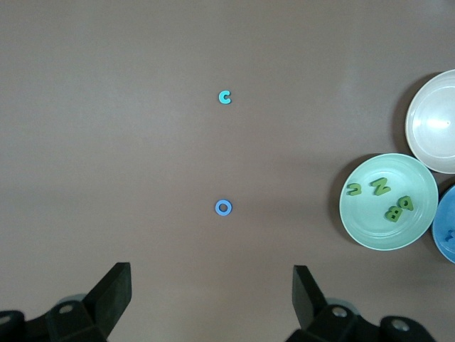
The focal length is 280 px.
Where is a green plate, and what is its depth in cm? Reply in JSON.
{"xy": [389, 194], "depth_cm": 56.0}
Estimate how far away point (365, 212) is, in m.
0.564
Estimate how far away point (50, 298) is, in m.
0.593
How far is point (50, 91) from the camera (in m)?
0.532
